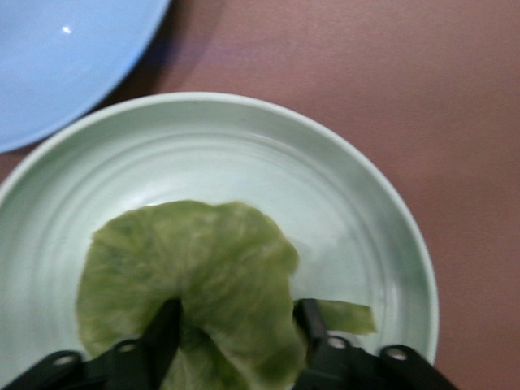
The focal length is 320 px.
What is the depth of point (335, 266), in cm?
14.2
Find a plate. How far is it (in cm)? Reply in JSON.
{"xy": [244, 138], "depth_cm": 12.9}
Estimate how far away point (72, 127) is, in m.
0.117
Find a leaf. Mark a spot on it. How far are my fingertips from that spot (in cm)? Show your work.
Where the fingertips would meet: pixel (241, 310), depth ≈ 16.4 cm
Leaf: pixel (188, 260), depth ≈ 13.4 cm
Forward = object depth - fingertip depth = 13.4 - 16.4 = -3.0 cm
Right of the fingertips ≈ -2.1 cm
Down from the fingertips ≈ -3.2 cm
Straight-line distance = √(forward² + right² + down²) = √((-3.0)² + (-2.1)² + (-3.2)²) = 4.9 cm
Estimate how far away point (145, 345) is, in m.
0.115
